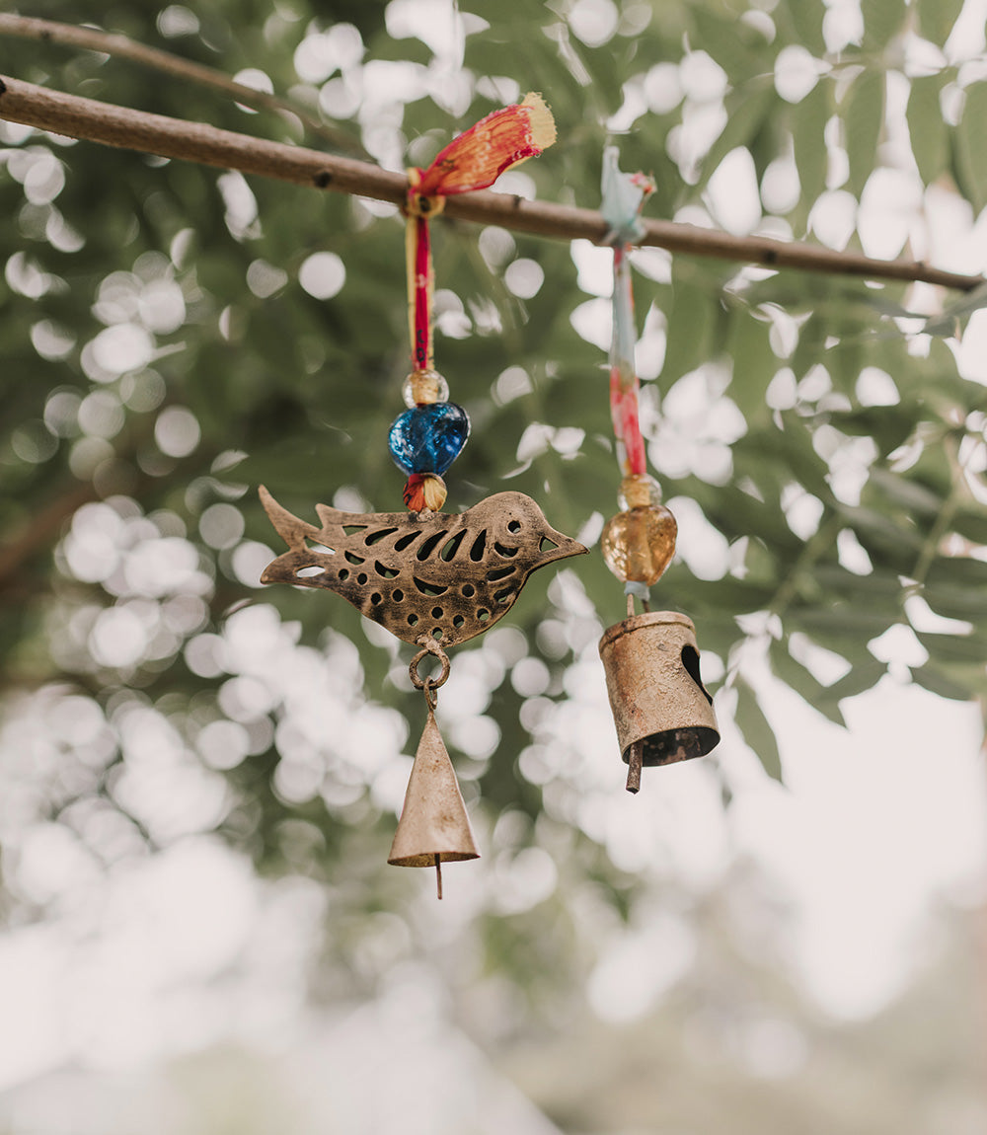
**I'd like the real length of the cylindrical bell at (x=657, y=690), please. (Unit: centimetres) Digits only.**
4

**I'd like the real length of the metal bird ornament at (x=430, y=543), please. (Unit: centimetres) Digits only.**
21

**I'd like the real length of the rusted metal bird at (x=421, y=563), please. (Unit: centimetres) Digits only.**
9

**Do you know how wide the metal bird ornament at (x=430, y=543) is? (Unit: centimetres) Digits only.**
9

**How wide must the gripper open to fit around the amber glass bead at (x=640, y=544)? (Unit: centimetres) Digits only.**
2

